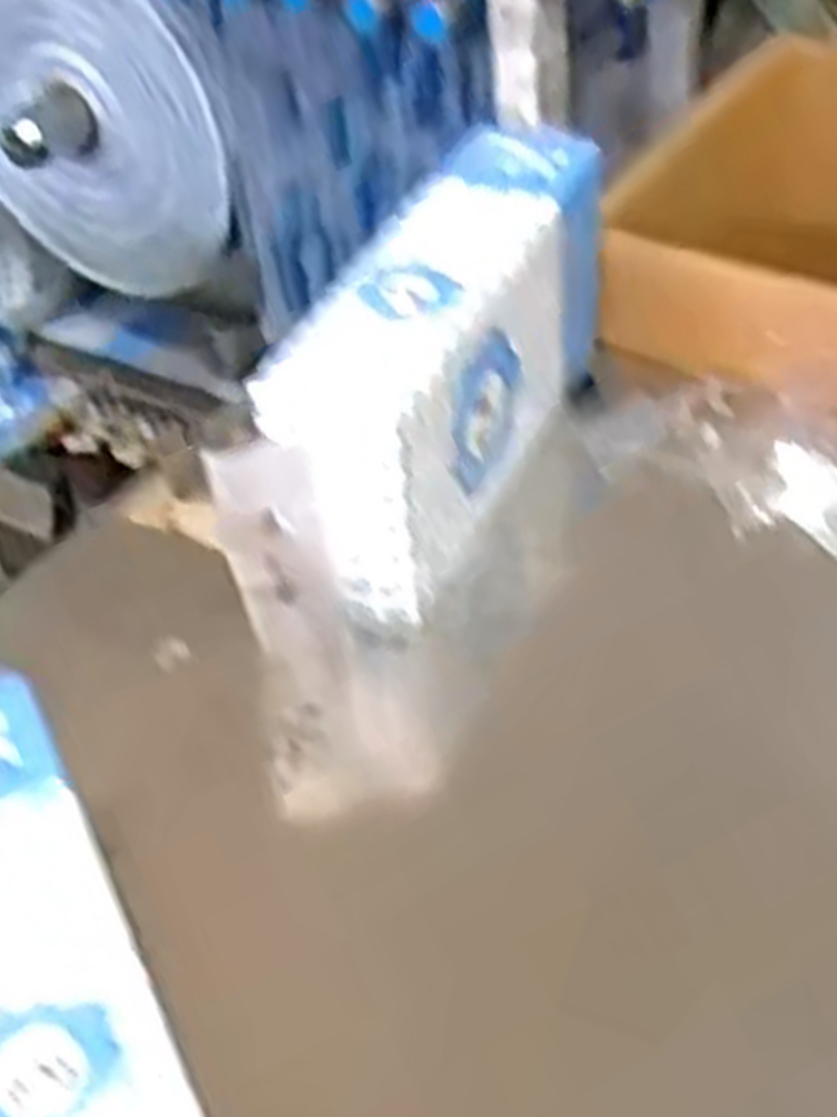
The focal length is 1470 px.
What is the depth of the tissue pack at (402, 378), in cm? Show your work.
Edges: (597, 149), (316, 547)
Real span ≈ 31.0 cm
Span in the image = √((597 − 316)² + (547 − 149)²) = 487 px
Depth = focal length × real span / span in the image = 1470 × 31.0 / 487 = 93.6 cm
